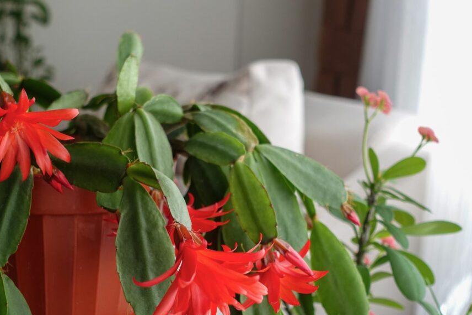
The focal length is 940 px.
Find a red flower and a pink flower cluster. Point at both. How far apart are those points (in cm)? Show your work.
Red flower: at (205, 284), depth ≈ 45.2 cm
Pink flower cluster: at (375, 99), depth ≈ 63.9 cm
Gap in the image plane ≈ 15.9 cm
Depth gap = 63.9 - 45.2 = 18.7 cm
Total distance = sqrt(gap in the image plane^2 + depth gap^2) = sqrt(15.9^2 + 18.7^2) = 24.5 cm
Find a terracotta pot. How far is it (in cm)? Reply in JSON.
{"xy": [74, 283], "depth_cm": 53.5}
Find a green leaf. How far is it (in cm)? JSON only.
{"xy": [142, 250], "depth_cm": 46.9}
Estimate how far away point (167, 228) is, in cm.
47.9
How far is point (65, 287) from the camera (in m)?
0.54
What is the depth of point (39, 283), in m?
0.54
